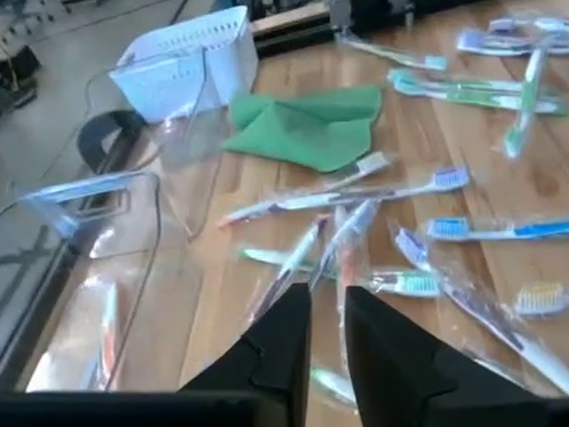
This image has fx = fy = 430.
Looking down the gripper's axis, the fingertips are behind the green cloth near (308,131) by 39.8 cm.
To line the gripper up with the toothbrush near (444,228), it needs to move 11.2 cm to the right.
The axial distance from the jaws to the toothbrush near (444,228) is 22.7 cm.
